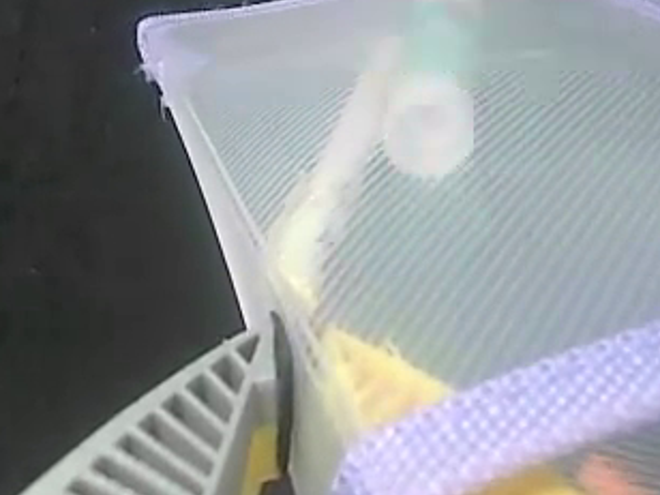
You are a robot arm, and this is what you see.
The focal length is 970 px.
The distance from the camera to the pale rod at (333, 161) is 0.210 metres.
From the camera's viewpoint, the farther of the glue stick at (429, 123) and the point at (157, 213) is the point at (157, 213).
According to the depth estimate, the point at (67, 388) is 0.256 metres from the camera.
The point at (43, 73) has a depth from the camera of 0.266 metres.
